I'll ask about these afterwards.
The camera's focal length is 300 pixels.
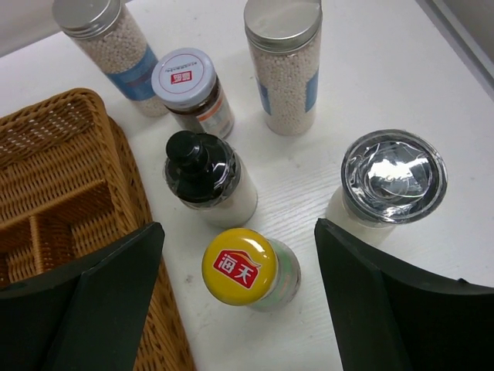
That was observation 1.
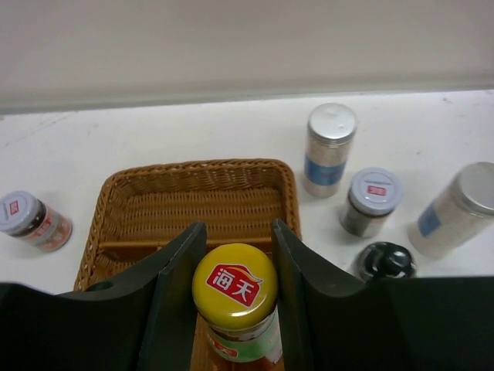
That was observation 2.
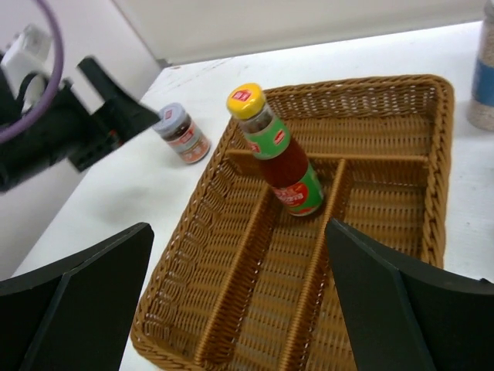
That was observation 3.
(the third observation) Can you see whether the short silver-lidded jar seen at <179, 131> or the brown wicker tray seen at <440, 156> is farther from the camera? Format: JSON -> {"result": "short silver-lidded jar"}
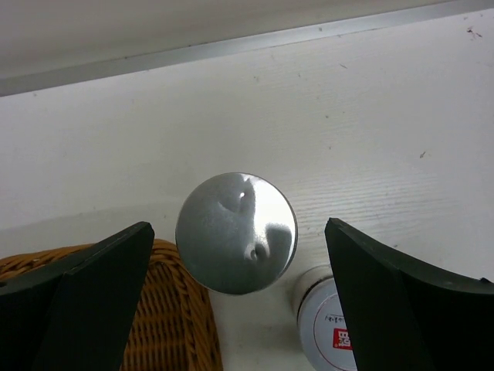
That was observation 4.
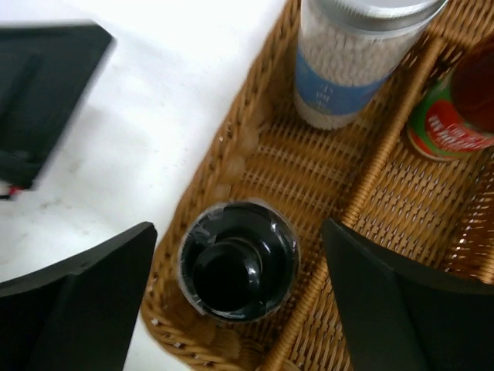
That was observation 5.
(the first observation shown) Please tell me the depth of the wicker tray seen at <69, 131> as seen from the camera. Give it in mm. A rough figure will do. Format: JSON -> {"result_mm": 380}
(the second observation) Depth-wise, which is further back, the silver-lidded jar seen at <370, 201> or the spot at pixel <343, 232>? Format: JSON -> {"result": "spot at pixel <343, 232>"}
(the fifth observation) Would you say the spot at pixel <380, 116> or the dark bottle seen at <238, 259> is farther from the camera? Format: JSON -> {"result": "spot at pixel <380, 116>"}
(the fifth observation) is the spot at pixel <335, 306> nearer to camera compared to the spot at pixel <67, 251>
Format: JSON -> {"result": true}
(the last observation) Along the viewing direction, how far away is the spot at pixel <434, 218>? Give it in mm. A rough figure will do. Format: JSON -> {"result_mm": 234}
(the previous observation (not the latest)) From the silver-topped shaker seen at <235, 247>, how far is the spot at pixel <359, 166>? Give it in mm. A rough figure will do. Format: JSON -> {"result_mm": 192}
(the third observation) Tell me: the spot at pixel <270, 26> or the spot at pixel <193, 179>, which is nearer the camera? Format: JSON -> {"result": "spot at pixel <193, 179>"}
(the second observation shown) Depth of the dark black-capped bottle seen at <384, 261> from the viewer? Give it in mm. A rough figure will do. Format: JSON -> {"result_mm": 303}
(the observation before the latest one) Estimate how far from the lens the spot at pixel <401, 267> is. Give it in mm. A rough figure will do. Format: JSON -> {"result_mm": 84}
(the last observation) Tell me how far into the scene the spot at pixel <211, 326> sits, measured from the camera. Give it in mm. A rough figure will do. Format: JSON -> {"result_mm": 235}
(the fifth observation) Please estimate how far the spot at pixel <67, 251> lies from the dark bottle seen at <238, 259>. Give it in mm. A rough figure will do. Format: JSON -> {"result_mm": 241}
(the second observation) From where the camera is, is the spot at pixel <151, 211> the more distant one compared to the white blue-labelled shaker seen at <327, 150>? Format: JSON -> {"result": true}
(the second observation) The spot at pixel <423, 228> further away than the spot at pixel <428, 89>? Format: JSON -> {"result": false}
